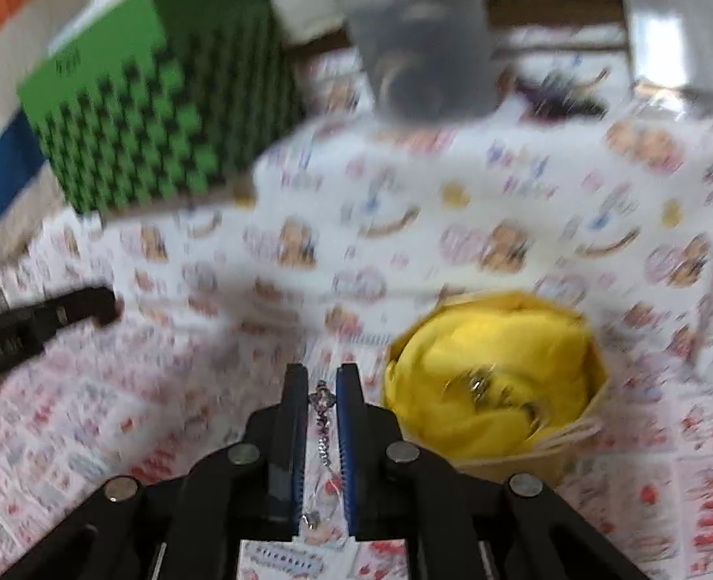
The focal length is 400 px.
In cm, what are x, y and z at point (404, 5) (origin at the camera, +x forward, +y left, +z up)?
(16.7, -2.8, 14.5)

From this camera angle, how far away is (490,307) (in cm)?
24.4

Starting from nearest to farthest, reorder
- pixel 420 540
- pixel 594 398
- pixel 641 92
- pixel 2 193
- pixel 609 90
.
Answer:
1. pixel 420 540
2. pixel 594 398
3. pixel 641 92
4. pixel 609 90
5. pixel 2 193

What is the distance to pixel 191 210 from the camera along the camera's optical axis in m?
0.265

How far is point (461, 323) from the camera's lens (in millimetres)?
242

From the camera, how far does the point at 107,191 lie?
24.6cm

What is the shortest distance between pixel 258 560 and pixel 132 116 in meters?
0.263

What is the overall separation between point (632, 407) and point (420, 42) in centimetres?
24.1

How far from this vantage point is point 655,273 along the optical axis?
0.195m

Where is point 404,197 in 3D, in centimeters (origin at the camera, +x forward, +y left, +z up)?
(22.3, -2.8, 5.2)

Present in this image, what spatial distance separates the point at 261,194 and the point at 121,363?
226 millimetres

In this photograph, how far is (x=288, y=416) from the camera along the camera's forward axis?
0.305 feet

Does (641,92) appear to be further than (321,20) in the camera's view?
No

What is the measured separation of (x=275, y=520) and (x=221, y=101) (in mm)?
219

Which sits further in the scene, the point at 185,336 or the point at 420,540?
the point at 185,336

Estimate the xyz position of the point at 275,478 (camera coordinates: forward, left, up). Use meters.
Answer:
(0.075, 0.016, -0.039)

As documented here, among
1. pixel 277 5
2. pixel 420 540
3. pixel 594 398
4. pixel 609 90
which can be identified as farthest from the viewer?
pixel 277 5

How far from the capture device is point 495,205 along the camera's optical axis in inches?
8.11

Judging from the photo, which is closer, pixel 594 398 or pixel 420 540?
pixel 420 540

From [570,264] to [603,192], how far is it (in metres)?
0.050

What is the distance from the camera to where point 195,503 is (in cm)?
6.1

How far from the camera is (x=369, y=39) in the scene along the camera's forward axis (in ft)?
0.624

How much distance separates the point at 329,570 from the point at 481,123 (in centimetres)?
24.7
